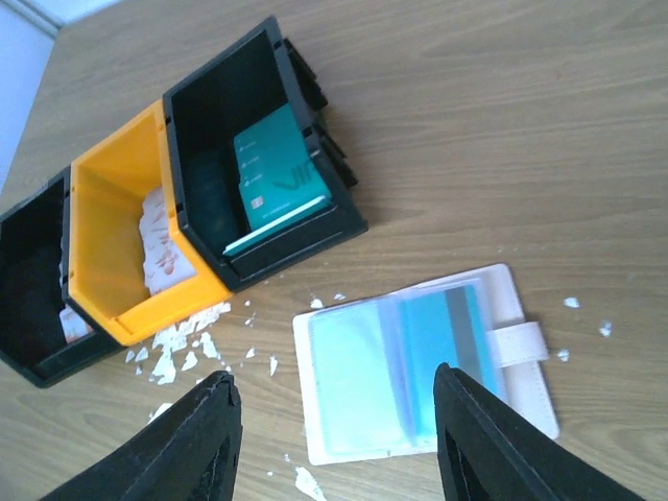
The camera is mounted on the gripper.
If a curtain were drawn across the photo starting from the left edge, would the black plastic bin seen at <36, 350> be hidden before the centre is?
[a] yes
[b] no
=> a
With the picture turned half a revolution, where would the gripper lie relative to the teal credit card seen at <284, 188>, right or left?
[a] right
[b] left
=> b
